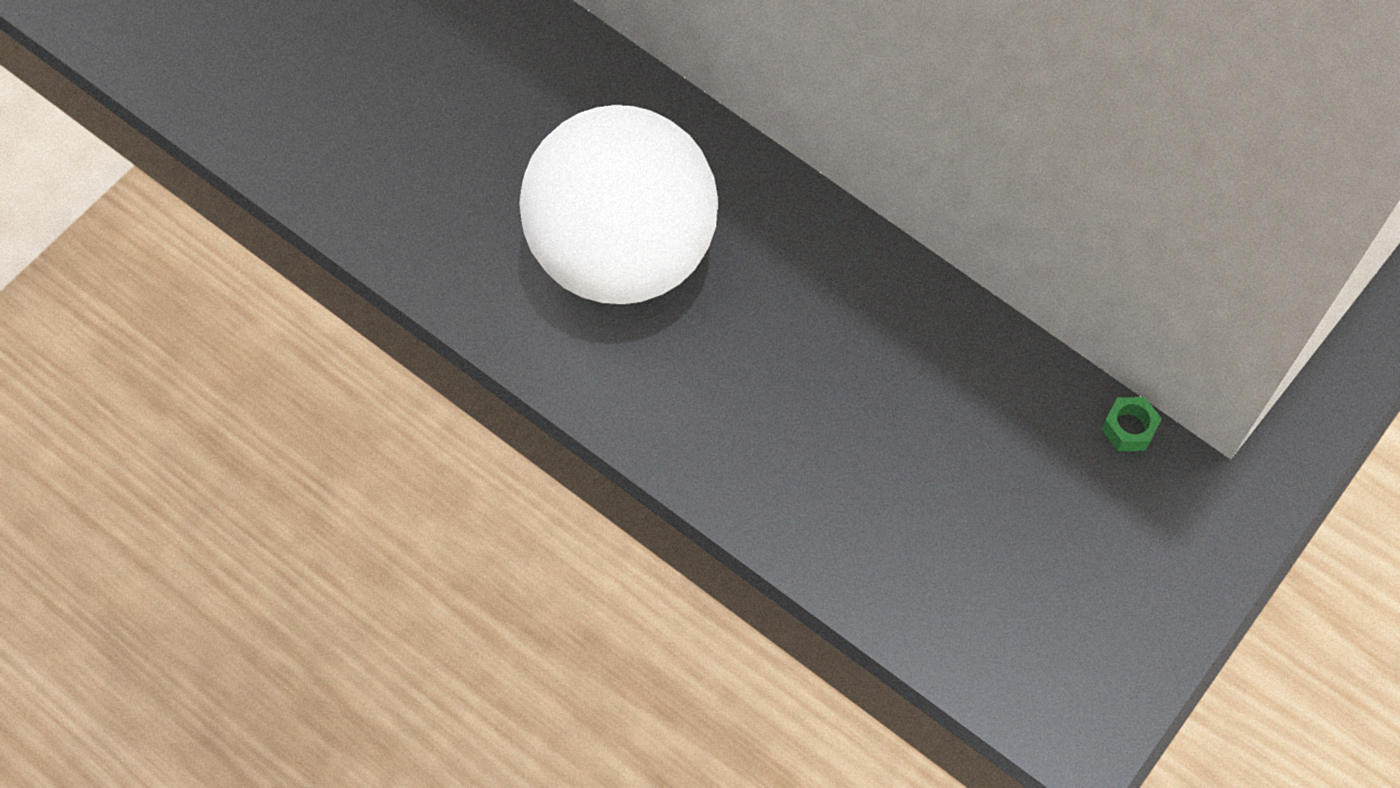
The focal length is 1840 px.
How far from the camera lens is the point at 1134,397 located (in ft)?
1.206

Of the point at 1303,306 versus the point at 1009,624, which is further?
the point at 1009,624

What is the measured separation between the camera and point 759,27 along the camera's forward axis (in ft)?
1.207

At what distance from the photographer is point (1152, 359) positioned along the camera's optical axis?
0.359 m

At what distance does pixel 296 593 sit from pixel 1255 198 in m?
0.899

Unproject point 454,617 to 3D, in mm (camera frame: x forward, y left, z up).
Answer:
(1111, 149, -135)

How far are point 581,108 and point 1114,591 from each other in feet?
0.507

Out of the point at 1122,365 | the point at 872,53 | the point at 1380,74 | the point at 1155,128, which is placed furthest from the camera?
the point at 1122,365

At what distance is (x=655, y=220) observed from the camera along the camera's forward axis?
0.353 m

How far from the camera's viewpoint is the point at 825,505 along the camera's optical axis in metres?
0.364

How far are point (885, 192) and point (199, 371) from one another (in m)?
0.878

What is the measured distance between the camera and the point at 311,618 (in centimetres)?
111.2

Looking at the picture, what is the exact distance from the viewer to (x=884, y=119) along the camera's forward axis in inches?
14.22

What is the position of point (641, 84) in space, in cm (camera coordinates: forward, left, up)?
(40.7, 1.3, 6.9)

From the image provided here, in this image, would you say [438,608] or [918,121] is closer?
[918,121]

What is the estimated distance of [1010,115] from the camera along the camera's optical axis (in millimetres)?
330

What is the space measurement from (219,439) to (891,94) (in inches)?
34.76
